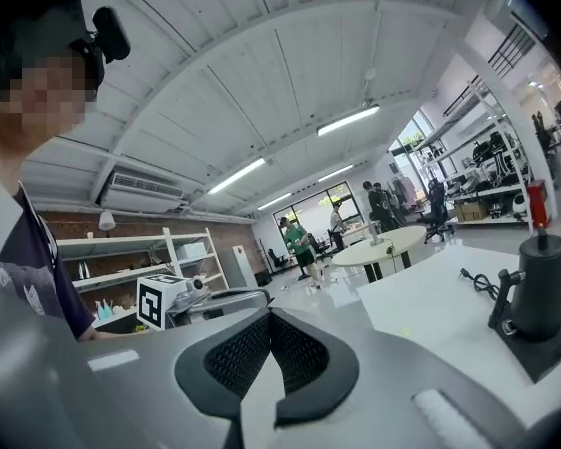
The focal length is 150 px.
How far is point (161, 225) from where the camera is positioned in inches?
100.60

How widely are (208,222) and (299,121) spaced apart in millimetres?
3356

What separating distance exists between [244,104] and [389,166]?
5624 mm

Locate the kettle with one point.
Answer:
(540,285)

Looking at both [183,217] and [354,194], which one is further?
[354,194]

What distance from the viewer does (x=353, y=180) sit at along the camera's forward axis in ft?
16.86

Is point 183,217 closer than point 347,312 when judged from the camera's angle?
No

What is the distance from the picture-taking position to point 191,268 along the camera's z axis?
8.991 ft

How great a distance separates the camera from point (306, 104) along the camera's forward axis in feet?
6.39

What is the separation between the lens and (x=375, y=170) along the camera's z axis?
499.0 centimetres

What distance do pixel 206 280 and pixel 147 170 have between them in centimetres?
199.4

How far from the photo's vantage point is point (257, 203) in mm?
4784

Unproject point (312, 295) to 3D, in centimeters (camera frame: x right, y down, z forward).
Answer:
(63.5, 137.6, 275.2)

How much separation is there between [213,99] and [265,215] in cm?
419.6

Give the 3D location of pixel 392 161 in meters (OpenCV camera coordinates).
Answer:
(4.253, -2.423, 4.885)

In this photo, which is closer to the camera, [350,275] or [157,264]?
[157,264]

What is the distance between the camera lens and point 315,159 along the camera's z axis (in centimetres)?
380.7

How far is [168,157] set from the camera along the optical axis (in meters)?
1.82
